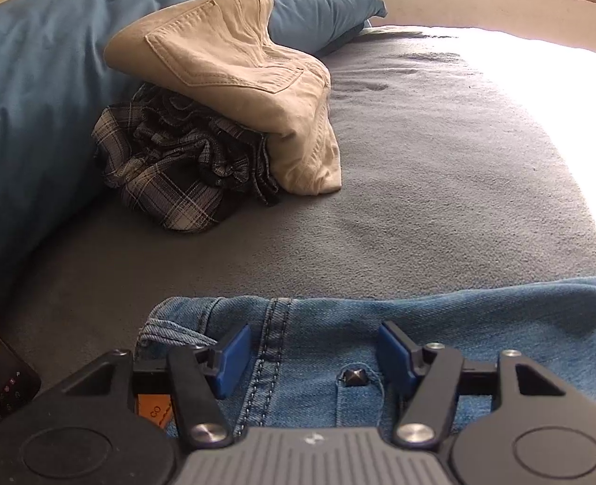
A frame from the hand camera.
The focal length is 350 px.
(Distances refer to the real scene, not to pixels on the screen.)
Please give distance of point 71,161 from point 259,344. 244 millimetres
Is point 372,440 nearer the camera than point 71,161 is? yep
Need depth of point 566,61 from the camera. 431 millimetres
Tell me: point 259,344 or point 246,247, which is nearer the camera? point 259,344
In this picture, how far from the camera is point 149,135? 269 millimetres
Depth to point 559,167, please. 226 millimetres
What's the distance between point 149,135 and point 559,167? 346 millimetres
